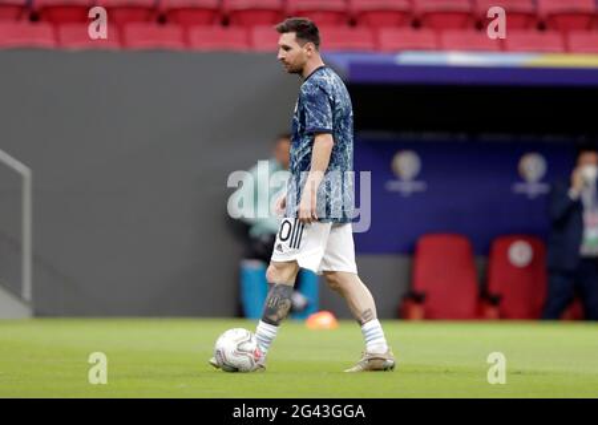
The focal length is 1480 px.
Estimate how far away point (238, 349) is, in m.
9.859
